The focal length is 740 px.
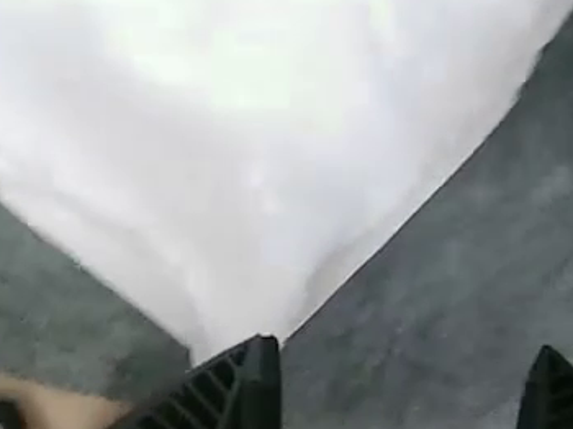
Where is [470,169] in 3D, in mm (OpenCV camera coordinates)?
(48, -12, 191)

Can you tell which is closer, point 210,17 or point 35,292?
point 210,17

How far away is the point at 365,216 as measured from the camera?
0.20 metres

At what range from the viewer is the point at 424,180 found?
19.3 cm

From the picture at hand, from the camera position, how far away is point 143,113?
19.1 cm

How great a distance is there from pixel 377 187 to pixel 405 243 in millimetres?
18

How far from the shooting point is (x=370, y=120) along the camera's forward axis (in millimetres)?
188

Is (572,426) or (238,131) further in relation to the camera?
(238,131)

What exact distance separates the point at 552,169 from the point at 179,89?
0.10 meters

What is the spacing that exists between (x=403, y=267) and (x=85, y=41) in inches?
3.96

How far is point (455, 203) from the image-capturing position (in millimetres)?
195

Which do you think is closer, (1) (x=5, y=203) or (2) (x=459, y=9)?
(2) (x=459, y=9)

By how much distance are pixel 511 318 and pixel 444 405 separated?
0.114ft

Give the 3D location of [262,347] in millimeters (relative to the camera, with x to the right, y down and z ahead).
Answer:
(-4, 24, 131)

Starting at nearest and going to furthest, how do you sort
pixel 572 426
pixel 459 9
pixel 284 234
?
1. pixel 572 426
2. pixel 459 9
3. pixel 284 234

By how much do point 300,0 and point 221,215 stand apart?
59 mm

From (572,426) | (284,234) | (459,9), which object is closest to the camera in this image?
(572,426)

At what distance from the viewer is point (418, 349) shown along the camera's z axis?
0.697 ft

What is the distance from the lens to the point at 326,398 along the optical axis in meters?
0.22

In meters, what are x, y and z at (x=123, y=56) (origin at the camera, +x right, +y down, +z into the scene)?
(-0.040, -0.039, 0.186)

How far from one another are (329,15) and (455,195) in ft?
0.19

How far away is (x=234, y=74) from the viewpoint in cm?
18.6

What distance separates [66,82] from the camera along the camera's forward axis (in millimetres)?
189
